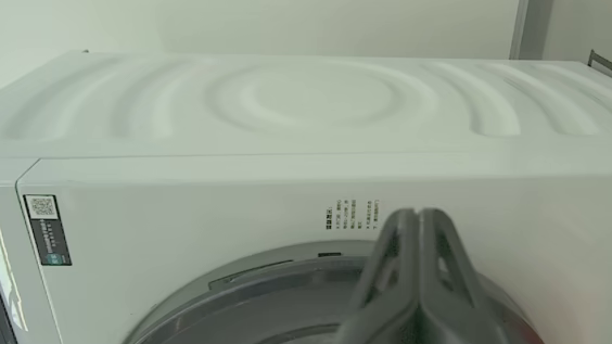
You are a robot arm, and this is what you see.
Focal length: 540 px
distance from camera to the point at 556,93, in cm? Maybe 62.5 cm.
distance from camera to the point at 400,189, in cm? Maybe 44.9 cm.
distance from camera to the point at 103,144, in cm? Maybe 52.0 cm.
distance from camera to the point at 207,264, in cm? Maybe 48.2 cm.
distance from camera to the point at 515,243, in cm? Maybe 45.7 cm.
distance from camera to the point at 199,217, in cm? Maybe 46.5 cm.
